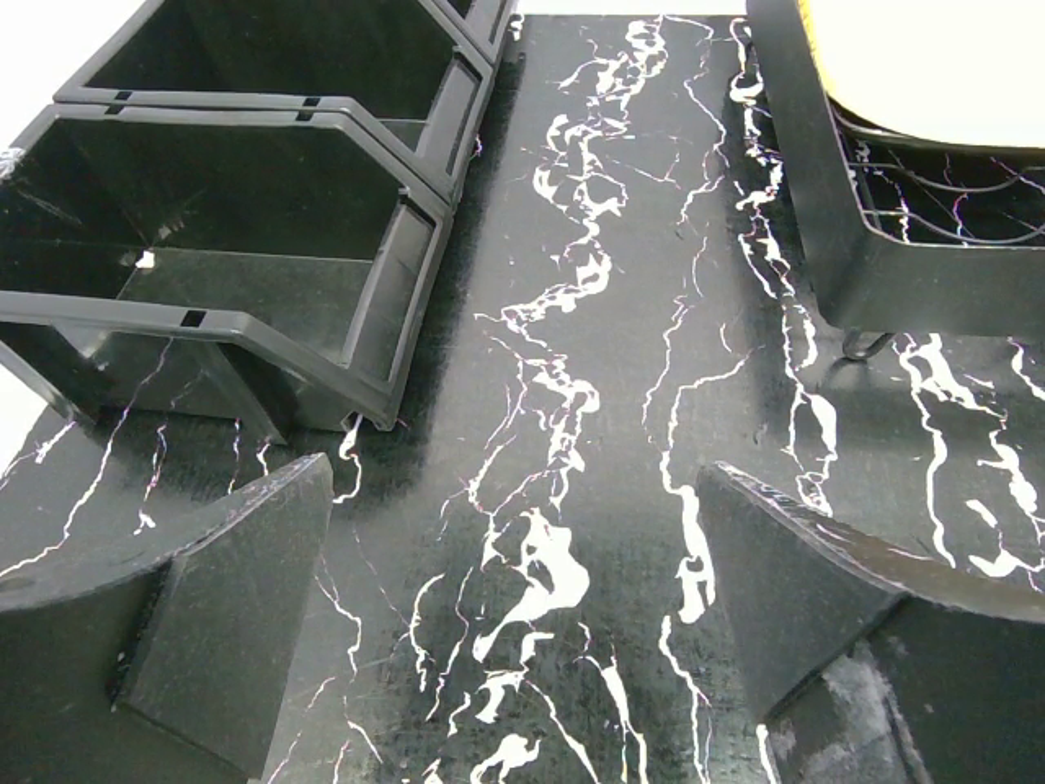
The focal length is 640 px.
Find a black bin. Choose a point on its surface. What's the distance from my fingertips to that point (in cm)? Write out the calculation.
Where the fingertips would meet: at (516, 480), depth ≈ 14.9 cm
Black bin: at (234, 265), depth ≈ 32.9 cm
Ahead = object depth − fingertip depth = 32.9 − 14.9 = 18.0 cm
Right of the fingertips ≈ -14.9 cm
Down from the fingertips ≈ -8.8 cm
Distance = √(ahead² + right² + down²) = √(18.0² + (-14.9)² + (-8.8)²) = 25.0 cm
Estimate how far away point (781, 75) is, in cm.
33.3
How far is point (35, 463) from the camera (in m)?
0.27
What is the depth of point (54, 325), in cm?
22.3
